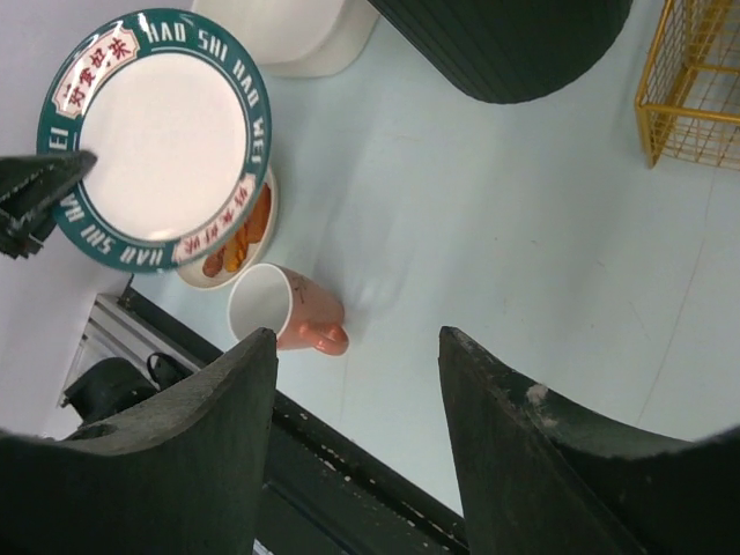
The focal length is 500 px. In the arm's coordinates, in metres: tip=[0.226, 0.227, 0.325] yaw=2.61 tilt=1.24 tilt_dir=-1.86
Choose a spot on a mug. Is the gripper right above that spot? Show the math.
Mug: pixel (278, 301)
Spot straight below the gripper: (575, 389)
Offset right in the picture ≈ -0.270 m
Offset up in the picture ≈ 0.094 m
Picture right, in the arm's axes = (cos(yaw), sin(yaw)) = (cos(2.61), sin(2.61)) = (-0.862, 0.507)
Picture up, in the arm's axes = (-sin(yaw), cos(yaw)) = (-0.507, -0.862)
Move = offset right * picture right + offset up * picture up = -0.270 * (-0.862, 0.507) + 0.094 * (-0.507, -0.862) = (0.185, -0.218) m
New position = tip + move = (0.226, 0.227) + (0.185, -0.218) = (0.411, 0.009) m
Distance to move = sqrt(0.185^2 + (-0.218)^2) = 0.286 m
Lined up (within 0.02 m)? 0.286 >= 0.02, so no
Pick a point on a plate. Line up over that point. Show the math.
Plate: pixel (155, 98)
Spot straight below the gripper: (575, 389)
Offset right in the picture ≈ -0.235 m
Offset up in the picture ≈ 0.216 m
Picture right, in the arm's axes = (cos(yaw), sin(yaw)) = (cos(2.61), sin(2.61)) = (-0.862, 0.507)
Picture up, in the arm's axes = (-sin(yaw), cos(yaw)) = (-0.507, -0.862)
Move = offset right * picture right + offset up * picture up = -0.235 * (-0.862, 0.507) + 0.216 * (-0.507, -0.862) = (0.093, -0.305) m
New position = tip + move = (0.226, 0.227) + (0.093, -0.305) = (0.319, -0.078) m
Distance to move = sqrt(0.093^2 + (-0.305)^2) = 0.319 m
Lined up to begin with (within 0.02 m)? 0.319 >= 0.02, so no
